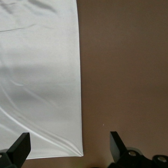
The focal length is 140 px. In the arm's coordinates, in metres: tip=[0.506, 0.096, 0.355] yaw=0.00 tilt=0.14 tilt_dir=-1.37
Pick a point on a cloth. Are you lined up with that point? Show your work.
Cloth: at (19, 87)
Spot straight below the gripper: (72, 76)
Gap right in the image ≈ -0.206 m
Gap up in the image ≈ -0.038 m
Image right, in the arm's axes = (cos(yaw), sin(yaw)) = (cos(0.00), sin(0.00)) = (1.000, 0.000)
Image up, in the arm's axes = (-sin(yaw), cos(yaw)) = (0.000, 1.000)
Move = gap right × image right + gap up × image up = -0.206 × (1.000, 0.000) + (-0.038) × (0.000, 1.000) = (-0.206, -0.038) m
Goal = tip + move = (0.506, 0.096) + (-0.206, -0.038) = (0.300, 0.058) m
Length of the move = √((-0.206)² + (-0.038)²) = 0.209 m
Lined up (within 0.02 m)? 0.209 ≥ 0.02, so no
